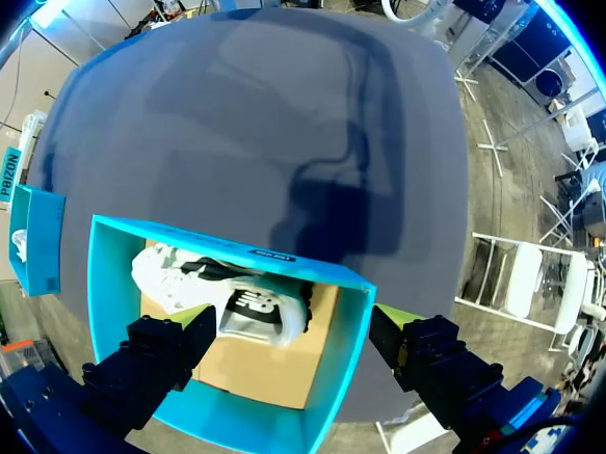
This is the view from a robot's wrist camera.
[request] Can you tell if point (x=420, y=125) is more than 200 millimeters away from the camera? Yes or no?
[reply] yes
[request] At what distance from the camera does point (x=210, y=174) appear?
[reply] around 348 millimeters
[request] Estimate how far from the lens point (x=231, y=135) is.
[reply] around 352 millimeters
